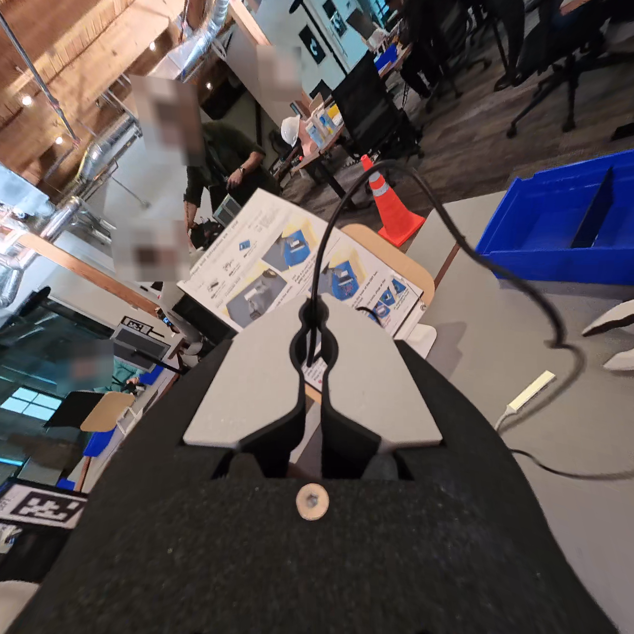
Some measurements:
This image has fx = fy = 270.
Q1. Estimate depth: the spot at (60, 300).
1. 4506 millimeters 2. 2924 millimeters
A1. 1. 4506 millimeters

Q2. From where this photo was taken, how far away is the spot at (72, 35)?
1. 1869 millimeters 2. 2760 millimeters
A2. 2. 2760 millimeters

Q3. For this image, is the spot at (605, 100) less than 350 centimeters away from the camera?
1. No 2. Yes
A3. 2. Yes

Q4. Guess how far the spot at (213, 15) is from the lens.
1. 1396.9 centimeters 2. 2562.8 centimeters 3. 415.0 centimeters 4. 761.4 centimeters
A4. 3. 415.0 centimeters

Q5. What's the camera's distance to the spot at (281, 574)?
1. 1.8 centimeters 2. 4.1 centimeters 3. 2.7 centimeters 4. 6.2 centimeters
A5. 2. 4.1 centimeters

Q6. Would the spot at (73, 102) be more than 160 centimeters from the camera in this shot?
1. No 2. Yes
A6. 2. Yes

